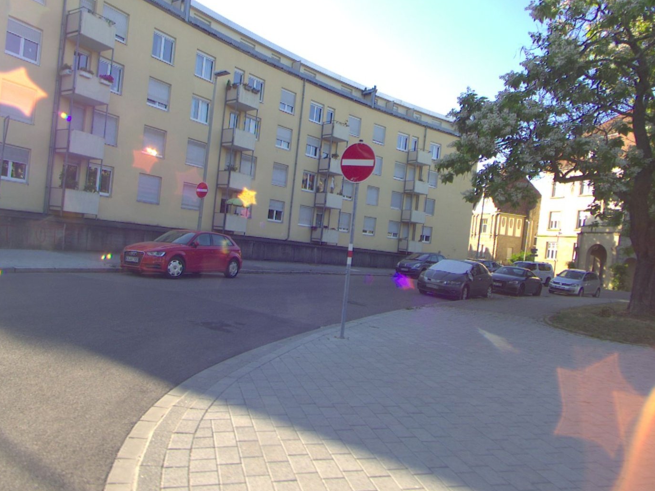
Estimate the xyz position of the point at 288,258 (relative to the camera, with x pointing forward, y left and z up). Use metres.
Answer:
(26.62, 2.24, -0.71)

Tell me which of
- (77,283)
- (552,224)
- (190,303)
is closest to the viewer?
(190,303)

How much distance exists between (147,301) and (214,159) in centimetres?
2418

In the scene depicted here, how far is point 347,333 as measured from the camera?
7825 millimetres

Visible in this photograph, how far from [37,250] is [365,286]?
37.1ft

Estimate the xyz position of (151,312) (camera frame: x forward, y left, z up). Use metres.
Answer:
(7.86, 3.00, -1.10)

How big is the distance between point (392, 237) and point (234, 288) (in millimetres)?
34856

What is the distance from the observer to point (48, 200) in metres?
22.8

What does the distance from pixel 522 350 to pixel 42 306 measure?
7654mm

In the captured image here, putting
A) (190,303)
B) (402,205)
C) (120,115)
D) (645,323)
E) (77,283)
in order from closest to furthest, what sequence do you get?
(190,303), (77,283), (645,323), (120,115), (402,205)

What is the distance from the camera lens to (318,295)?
13335 mm

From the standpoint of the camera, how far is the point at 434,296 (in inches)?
713

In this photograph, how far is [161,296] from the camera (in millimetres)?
9504

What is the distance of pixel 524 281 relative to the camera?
23.0m

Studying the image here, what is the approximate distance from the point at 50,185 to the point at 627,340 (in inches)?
951

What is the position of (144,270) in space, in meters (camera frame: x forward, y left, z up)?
(12.57, 4.98, -0.66)

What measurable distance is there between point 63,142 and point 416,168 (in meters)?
33.0

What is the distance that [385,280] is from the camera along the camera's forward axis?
23.4 m

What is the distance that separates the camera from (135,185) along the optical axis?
27.0 meters

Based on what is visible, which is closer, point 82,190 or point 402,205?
point 82,190

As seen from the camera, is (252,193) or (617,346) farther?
(252,193)

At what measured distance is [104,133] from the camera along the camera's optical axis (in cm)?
2532

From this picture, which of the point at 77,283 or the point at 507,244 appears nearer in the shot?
the point at 77,283
